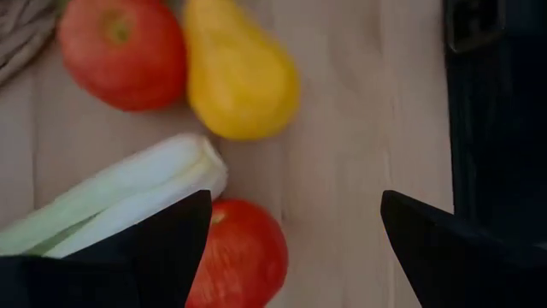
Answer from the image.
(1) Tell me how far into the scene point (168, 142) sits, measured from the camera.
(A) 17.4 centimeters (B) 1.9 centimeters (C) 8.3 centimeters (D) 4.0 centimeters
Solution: (A)
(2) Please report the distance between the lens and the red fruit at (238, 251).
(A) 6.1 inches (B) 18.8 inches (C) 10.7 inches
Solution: (A)
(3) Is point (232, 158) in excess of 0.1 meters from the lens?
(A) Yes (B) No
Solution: (A)
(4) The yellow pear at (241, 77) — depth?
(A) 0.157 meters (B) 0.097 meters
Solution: (A)
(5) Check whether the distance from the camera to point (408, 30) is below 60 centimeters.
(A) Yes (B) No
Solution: (A)
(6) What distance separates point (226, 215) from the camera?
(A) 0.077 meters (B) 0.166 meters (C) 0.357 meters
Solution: (B)
